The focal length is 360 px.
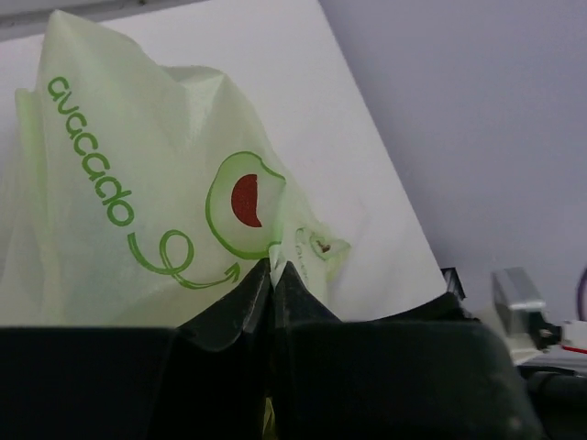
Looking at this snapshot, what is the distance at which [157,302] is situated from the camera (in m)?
0.167

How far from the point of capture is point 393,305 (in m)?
0.612

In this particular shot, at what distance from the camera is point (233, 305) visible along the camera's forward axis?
0.305 ft

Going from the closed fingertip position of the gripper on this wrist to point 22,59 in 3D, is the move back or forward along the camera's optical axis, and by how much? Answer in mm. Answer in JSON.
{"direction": "forward", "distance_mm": 119}

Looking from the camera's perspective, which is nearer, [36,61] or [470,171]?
[36,61]

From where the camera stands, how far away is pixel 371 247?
1.945 feet

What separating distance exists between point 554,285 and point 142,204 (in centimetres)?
90.0

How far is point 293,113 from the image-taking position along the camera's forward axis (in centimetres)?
50.7

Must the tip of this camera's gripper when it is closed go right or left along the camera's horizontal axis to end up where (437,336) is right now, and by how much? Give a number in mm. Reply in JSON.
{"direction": "right", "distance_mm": 19}

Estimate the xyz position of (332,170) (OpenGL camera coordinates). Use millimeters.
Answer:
(65, 85, -552)

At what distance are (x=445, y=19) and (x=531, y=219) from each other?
42.4cm

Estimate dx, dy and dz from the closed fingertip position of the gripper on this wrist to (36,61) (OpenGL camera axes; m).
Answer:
(-0.191, 0.144, -0.125)

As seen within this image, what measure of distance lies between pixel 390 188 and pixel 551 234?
1.144 feet

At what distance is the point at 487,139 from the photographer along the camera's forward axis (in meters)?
0.666

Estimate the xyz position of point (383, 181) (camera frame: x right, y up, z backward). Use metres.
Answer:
(0.178, 0.083, -0.680)

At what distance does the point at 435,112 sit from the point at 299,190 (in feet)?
1.233

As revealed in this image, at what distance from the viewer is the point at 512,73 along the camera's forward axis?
0.587m

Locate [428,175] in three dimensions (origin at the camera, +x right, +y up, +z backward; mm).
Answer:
(296, 107, -761)

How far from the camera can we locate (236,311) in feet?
0.293

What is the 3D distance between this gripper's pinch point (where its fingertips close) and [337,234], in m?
0.384

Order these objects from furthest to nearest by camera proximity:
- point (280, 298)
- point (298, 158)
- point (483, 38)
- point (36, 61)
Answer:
point (483, 38) → point (298, 158) → point (36, 61) → point (280, 298)

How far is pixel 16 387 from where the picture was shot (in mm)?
30

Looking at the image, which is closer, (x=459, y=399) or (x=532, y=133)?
(x=459, y=399)

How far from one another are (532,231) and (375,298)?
0.411 metres

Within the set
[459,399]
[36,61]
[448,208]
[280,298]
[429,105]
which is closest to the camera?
[459,399]

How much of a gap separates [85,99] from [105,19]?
7.92 inches
